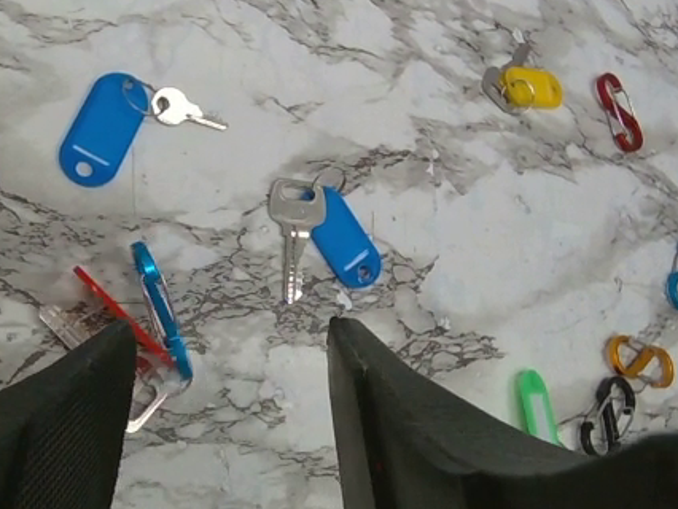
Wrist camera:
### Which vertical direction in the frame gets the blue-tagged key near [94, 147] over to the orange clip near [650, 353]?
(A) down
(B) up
A

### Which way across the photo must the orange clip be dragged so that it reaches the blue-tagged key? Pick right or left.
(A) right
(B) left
B

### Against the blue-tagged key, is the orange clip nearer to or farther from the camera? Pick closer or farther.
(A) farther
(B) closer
A

